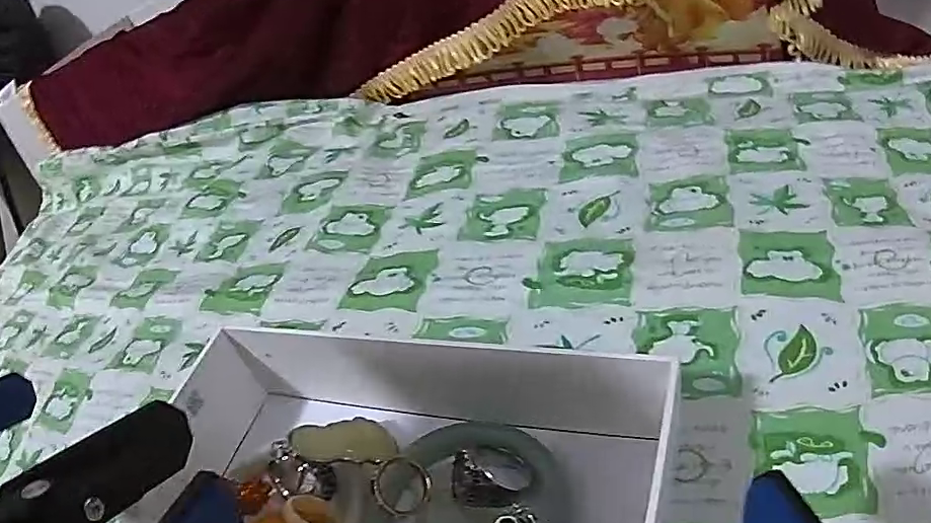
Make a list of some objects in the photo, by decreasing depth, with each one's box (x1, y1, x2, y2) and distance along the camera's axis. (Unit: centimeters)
- ring: [265, 441, 338, 502], 21.4 cm
- ring: [371, 456, 432, 518], 21.3 cm
- ring: [452, 445, 535, 508], 19.9 cm

